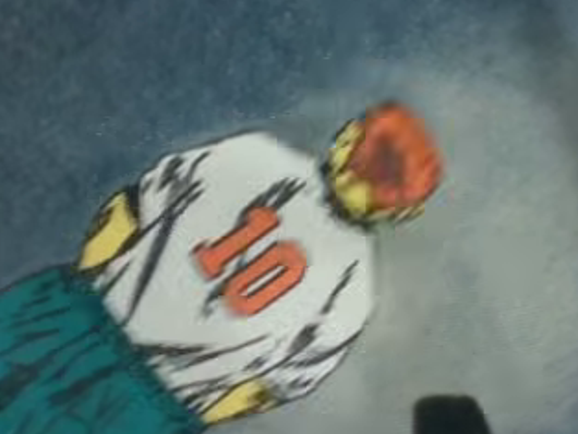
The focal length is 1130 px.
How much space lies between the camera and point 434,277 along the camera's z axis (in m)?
0.225

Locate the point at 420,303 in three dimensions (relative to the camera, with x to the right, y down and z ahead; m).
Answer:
(0.026, 0.017, 0.225)

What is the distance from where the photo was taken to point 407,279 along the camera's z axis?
225mm

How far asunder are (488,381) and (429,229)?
0.108 ft

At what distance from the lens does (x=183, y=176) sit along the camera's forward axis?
0.708ft

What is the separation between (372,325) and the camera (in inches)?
8.84

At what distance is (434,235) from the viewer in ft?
0.738

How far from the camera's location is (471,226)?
0.226 meters

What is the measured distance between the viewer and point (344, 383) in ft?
0.734

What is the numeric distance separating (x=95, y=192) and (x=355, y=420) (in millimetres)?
68

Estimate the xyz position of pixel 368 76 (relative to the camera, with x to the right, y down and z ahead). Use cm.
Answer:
(1.6, -2.7, 22.0)

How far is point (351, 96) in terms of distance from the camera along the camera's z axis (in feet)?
0.722

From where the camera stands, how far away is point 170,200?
216 millimetres

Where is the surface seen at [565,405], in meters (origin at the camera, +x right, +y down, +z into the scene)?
(0.056, 0.038, 0.227)
